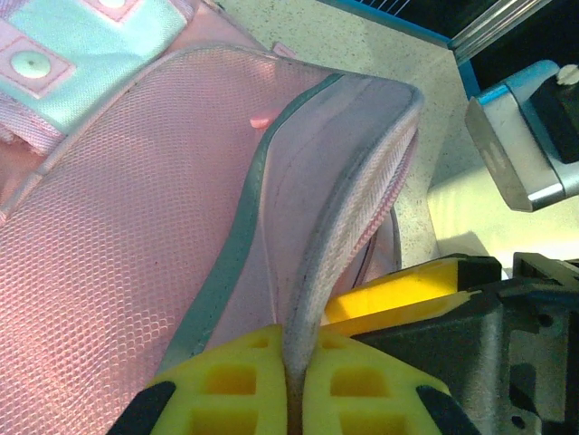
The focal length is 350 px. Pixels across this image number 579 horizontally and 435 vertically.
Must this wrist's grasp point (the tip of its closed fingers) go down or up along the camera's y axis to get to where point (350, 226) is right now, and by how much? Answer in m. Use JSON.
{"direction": "up", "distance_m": 0.032}

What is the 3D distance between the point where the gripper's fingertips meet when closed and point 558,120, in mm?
98

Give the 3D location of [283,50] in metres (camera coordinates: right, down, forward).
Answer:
(-0.007, -0.191, 0.402)

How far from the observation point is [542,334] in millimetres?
85

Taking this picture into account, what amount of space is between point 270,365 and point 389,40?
0.563 meters

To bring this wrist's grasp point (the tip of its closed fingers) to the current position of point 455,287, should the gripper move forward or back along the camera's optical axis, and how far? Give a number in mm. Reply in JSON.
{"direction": "forward", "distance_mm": 53}

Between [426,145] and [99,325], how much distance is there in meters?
0.459

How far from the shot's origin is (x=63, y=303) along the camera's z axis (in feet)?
0.492

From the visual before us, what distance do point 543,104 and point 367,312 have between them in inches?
3.98

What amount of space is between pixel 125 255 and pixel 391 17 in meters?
0.573

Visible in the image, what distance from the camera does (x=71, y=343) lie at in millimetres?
146

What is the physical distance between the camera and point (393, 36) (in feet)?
1.750

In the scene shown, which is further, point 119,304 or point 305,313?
point 119,304

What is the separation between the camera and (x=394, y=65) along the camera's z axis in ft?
1.675

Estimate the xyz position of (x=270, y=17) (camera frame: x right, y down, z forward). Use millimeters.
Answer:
(-22, -233, 409)

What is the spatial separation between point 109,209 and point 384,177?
137 mm

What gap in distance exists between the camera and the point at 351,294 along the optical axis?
161mm

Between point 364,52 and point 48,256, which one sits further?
point 364,52

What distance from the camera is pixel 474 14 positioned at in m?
0.604

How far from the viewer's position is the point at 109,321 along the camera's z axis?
152mm

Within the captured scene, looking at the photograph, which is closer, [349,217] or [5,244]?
[349,217]

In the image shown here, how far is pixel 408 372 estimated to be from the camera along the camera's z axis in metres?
0.067

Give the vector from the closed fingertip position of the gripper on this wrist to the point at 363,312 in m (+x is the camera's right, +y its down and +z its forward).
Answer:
(0.032, 0.008, 0.064)

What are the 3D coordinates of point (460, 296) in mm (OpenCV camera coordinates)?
(48, 23, 99)

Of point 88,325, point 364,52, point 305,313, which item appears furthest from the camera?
point 364,52

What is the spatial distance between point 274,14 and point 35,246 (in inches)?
14.67

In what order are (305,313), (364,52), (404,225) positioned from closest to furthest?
1. (305,313)
2. (404,225)
3. (364,52)
